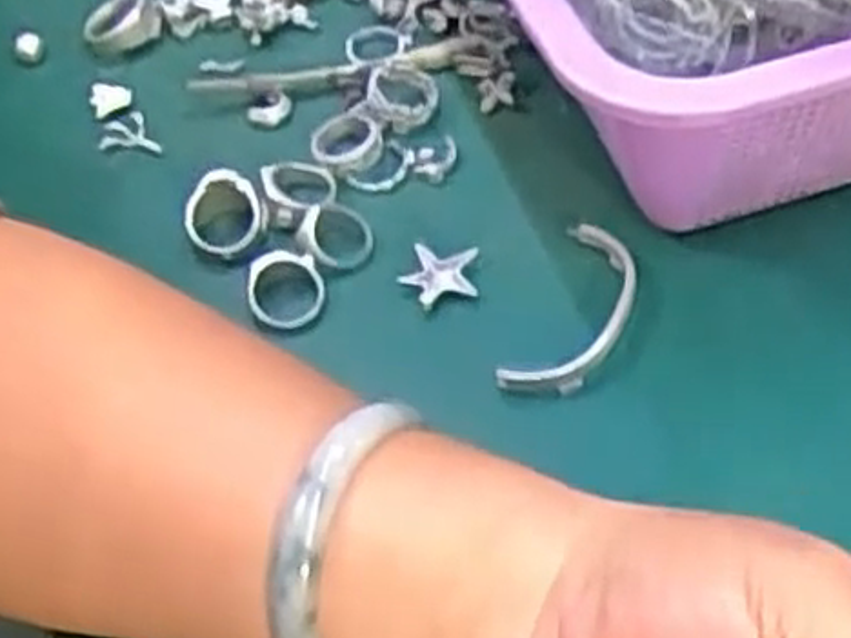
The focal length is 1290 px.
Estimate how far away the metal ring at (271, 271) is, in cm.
39.0
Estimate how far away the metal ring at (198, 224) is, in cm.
41.0
